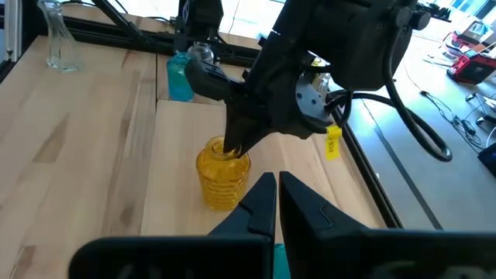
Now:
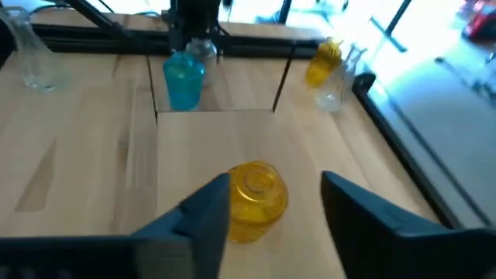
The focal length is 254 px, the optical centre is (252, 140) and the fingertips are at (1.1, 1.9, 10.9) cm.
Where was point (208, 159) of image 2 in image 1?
[196, 140]
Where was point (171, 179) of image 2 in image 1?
[164, 153]
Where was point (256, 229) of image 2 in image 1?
[225, 192]
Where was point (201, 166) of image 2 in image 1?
[190, 145]
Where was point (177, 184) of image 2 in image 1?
[169, 158]
